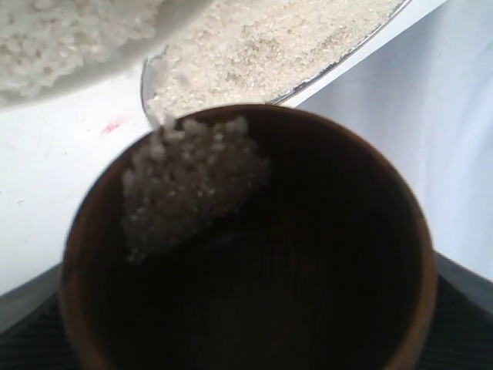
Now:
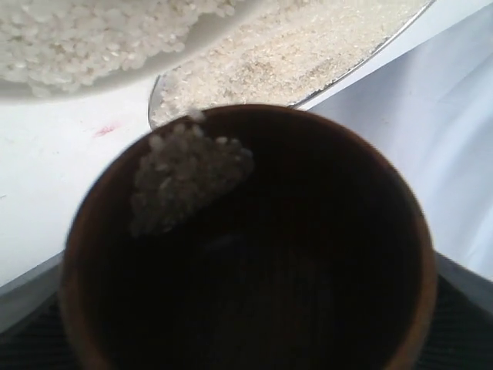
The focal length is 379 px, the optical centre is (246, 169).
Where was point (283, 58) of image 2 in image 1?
[289, 31]
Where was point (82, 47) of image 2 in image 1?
[30, 44]
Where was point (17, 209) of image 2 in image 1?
[37, 211]
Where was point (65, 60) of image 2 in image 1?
[13, 62]
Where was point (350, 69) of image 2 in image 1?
[368, 36]
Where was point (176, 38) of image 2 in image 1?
[143, 23]
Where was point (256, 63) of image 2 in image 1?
[260, 40]
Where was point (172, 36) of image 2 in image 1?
[138, 21]
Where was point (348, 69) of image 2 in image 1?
[365, 36]
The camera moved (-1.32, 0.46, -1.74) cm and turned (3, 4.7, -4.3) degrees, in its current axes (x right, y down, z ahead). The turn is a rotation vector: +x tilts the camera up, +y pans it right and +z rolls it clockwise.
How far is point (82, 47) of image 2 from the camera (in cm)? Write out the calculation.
In image 1: (30, 44)
Lens distortion: small
Without the rotation = (30, 44) rotated by (-3, -4.7, 4.3) degrees = (1, 42)
Disparity in x = 1 − 82 = -81 px
Pixels from centre = 1 − 246 = -245 px
Depth = (focal length × move right − pixels from centre × move ahead) / disparity = (379 × (-1.32) − (-245) × (-1.74)) / (-81) = (-500.28 − 426.3) / (-81) = -926.58 / (-81) = 11.4 cm
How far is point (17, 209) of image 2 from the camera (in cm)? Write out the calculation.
In image 1: (37, 211)
Lens distortion: small
Without the rotation = (37, 211) rotated by (-3, -4.7, 4.3) degrees = (-11, 216)
Disparity in x = -11 − 17 = -28 px
Pixels from centre = -11 − 246 = -257 px
Depth = (focal length × move right − pixels from centre × move ahead) / disparity = (379 × (-1.32) − (-257) × (-1.74)) / (-28) = (-500.28 − 447.18) / (-28) = -947.46 / (-28) = 33.8 cm
